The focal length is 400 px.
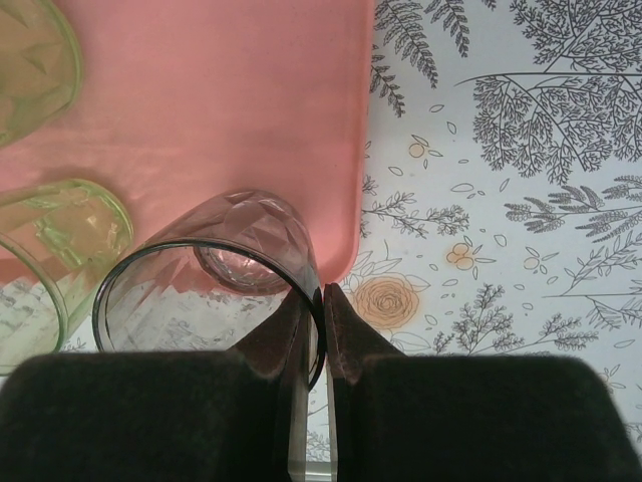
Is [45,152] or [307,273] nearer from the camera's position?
[307,273]

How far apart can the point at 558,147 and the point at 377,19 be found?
107mm

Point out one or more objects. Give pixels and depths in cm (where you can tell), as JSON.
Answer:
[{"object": "grey glass", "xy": [201, 291]}, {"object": "tray", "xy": [251, 100], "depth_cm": 18.8}]

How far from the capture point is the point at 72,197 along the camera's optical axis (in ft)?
0.624

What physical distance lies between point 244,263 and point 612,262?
0.661 feet

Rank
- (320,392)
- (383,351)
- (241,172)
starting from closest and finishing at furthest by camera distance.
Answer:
(383,351) → (241,172) → (320,392)

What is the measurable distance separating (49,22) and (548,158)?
0.790 ft

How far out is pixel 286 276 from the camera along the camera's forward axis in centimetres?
11.8

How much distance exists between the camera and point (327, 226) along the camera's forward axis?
0.699 ft

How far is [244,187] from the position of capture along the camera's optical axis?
0.207m

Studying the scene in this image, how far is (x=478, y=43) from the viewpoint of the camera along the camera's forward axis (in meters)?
0.175

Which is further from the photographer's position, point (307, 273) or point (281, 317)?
point (307, 273)

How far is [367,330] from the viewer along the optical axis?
95mm

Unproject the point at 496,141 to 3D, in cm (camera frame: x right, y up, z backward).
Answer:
(8.5, 4.8, -19.3)

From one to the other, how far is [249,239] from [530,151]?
0.492ft

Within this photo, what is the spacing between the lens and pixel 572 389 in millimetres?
32

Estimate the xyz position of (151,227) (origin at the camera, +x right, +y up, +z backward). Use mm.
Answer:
(-96, 7, -220)

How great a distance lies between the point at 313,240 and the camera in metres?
0.217
